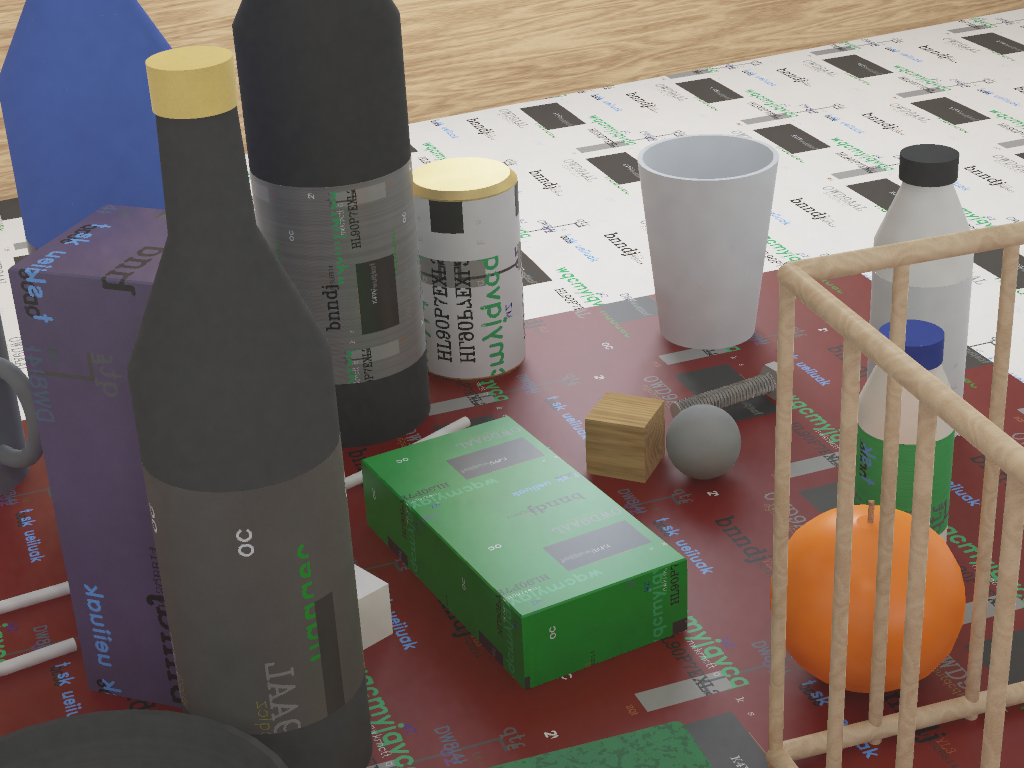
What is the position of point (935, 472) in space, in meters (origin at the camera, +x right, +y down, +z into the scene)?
(0.199, 0.042, 0.811)

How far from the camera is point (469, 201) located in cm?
97.9

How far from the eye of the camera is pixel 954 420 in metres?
0.51

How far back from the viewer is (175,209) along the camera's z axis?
60.7 centimetres

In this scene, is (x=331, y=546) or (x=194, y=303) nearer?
(x=194, y=303)

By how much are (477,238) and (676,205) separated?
0.12m

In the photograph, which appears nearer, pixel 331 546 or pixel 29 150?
pixel 331 546

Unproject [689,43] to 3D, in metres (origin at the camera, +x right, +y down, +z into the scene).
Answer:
(0.379, -0.727, 3.684)

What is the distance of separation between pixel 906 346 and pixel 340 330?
0.31 metres

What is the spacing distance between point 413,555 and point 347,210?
0.625 ft

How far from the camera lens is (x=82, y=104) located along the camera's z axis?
796 mm

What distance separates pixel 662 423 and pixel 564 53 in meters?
2.73

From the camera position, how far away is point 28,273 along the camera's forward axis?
681 millimetres

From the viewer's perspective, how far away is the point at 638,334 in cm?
108.5

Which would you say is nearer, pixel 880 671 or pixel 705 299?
pixel 880 671

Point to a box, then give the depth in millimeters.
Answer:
(525,550), 790 millimeters

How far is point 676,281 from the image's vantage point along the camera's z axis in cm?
104.3

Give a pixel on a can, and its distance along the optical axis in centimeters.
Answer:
(470,268), 99.8 centimeters

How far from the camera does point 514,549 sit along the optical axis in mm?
791
